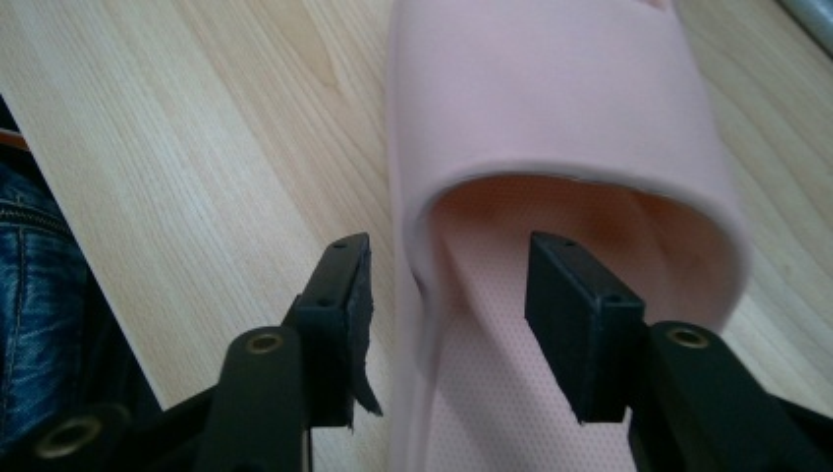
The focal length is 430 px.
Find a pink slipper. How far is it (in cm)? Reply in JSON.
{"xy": [553, 134], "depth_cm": 8.1}
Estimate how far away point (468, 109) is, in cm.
8.8
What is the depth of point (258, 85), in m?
0.18
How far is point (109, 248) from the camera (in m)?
0.17
